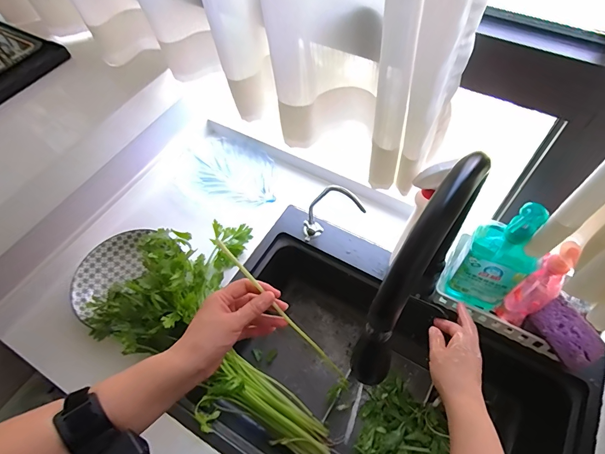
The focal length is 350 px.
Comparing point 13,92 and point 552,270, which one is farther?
point 13,92

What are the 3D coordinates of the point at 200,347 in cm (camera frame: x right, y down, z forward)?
(-11.3, 13.6, 41.2)

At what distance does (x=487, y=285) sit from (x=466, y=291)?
0.200 ft

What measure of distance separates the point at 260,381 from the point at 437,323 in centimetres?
36.7

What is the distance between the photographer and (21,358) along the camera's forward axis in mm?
744

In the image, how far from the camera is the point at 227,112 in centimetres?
93.7

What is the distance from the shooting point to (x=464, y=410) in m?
0.387

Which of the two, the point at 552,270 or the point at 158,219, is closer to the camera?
the point at 552,270

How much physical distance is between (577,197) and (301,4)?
385 mm

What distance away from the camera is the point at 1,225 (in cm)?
59.5

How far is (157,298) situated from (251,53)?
0.410 meters

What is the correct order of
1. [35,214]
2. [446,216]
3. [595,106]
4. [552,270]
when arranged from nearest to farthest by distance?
1. [446,216]
2. [595,106]
3. [552,270]
4. [35,214]

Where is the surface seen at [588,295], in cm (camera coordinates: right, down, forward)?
(33.7, 8.1, 38.5)

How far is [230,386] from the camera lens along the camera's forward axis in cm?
63.9

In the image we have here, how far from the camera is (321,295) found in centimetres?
92.1

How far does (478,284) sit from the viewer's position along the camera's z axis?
0.563 m

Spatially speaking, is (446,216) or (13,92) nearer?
(446,216)

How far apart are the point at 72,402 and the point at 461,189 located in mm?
416

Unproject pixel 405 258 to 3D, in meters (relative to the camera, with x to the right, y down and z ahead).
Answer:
(0.086, 0.026, 0.286)

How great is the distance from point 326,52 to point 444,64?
0.617ft

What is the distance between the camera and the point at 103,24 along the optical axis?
2.277ft

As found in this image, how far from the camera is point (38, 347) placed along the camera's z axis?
756mm

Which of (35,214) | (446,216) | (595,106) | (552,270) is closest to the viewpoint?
(446,216)
